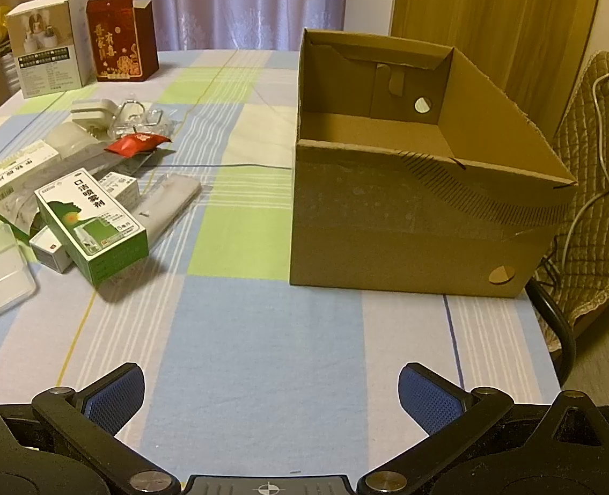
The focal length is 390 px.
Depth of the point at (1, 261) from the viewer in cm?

31.5 centimetres

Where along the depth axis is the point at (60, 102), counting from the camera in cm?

57.6 centimetres

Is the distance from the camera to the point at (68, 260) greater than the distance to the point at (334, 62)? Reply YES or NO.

NO

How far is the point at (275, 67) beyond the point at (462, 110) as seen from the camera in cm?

23.1 centimetres

